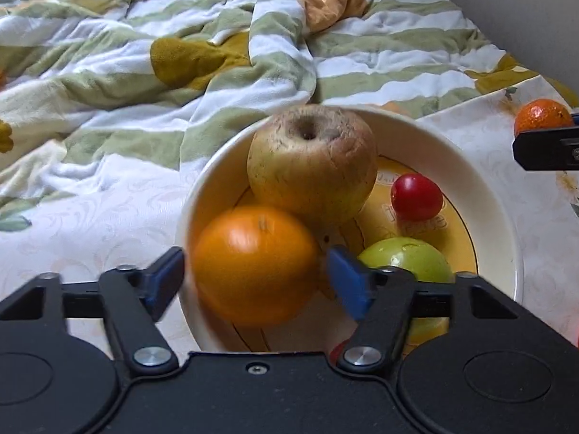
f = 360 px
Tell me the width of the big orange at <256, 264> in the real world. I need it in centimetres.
5.7 cm

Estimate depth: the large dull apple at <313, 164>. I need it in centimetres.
16.6 cm

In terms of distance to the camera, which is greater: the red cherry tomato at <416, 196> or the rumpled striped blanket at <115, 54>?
the rumpled striped blanket

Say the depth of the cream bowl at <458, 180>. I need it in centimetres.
21.0 cm

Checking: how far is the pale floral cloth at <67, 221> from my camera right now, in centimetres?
21.9 cm

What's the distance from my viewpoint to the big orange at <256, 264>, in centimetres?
14.6 cm

